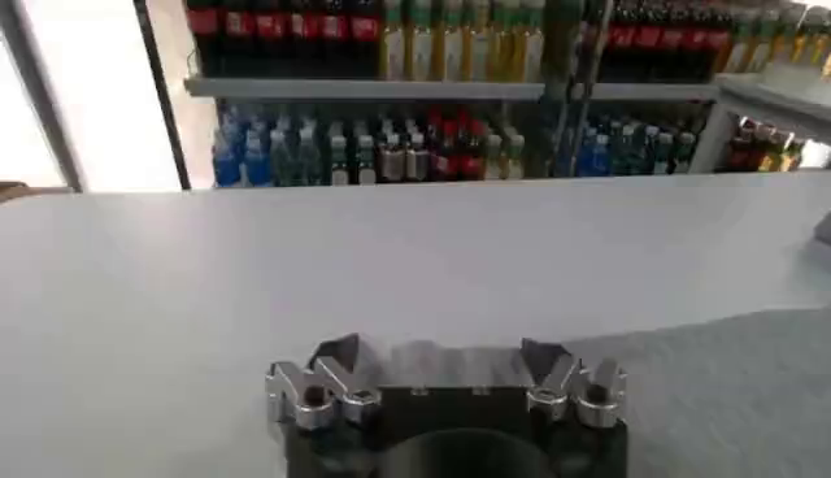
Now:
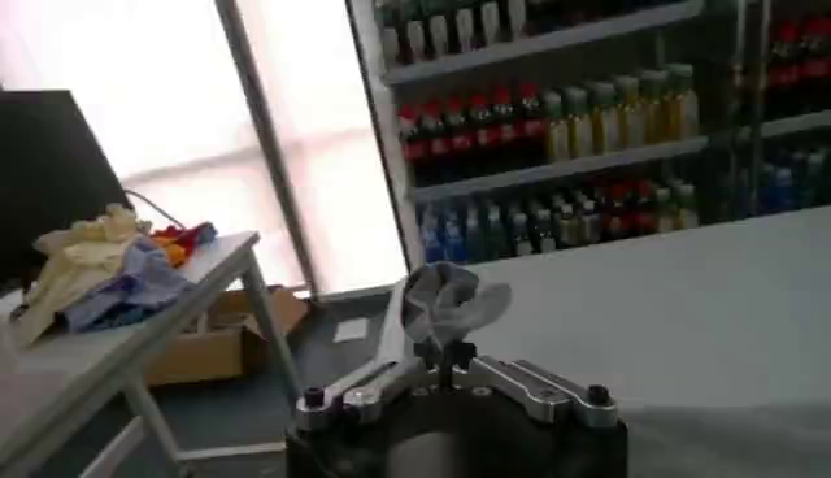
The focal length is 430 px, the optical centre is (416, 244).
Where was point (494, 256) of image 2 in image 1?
[302, 182]
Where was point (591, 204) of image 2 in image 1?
[420, 138]
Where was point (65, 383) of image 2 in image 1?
out of view
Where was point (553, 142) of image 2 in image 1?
[386, 53]
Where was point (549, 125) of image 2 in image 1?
[383, 30]
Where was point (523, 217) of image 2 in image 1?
[342, 140]
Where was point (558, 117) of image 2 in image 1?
[396, 22]
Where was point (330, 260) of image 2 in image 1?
[105, 157]
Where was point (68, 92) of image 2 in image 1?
out of view
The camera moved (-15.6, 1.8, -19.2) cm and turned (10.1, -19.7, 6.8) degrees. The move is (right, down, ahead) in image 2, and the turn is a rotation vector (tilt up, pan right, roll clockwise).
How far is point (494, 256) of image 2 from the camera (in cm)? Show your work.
Same point in image 1: (302, 182)
Lens distortion: small
Corrected for the turn = (302, 182) rotated by (-10.1, 19.7, -6.8) degrees = (451, 264)
Disparity in x = 451 - 494 = -43 px
Pixels from centre = 451 - 416 = 35 px
Depth = (focal length * move right - pixels from centre * move ahead) / disparity = (430 * (-15.6) - 35 * (-19.2)) / (-43) = (-6708 - (-672)) / (-43) = -6036 / (-43) = 140.4 cm
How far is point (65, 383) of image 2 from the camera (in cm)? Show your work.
Same point in image 1: out of view, so can't triangulate
Depth ≈ 54.1 cm
